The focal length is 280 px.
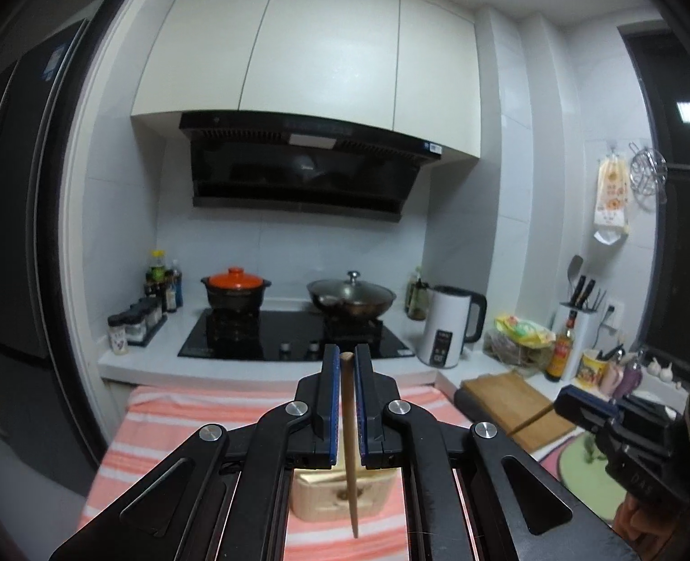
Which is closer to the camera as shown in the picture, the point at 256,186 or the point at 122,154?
the point at 122,154

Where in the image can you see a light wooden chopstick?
(351, 457)

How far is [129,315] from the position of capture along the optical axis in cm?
66.0

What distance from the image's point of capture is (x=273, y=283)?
1.21 meters

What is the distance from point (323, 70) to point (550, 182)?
0.89 meters

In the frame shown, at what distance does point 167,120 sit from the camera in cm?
69.3

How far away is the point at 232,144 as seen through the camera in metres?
0.84

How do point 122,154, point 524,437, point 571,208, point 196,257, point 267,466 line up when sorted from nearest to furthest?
1. point 267,466
2. point 524,437
3. point 122,154
4. point 571,208
5. point 196,257

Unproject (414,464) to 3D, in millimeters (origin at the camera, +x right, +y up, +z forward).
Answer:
(18, -48, 60)

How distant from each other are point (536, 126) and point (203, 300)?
63.33 inches

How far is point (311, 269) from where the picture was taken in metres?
1.24

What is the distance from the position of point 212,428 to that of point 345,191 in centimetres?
106.0

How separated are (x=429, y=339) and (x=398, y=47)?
1.03 meters

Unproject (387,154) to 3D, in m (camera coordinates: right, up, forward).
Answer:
(0.154, 0.456, 0.933)

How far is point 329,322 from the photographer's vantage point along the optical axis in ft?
3.38

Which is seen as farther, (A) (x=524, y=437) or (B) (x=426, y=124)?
(B) (x=426, y=124)

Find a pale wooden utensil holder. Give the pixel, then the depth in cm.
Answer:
[319,503], 31.9 cm

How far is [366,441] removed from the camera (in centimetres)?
7.4

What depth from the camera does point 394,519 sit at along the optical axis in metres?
0.35
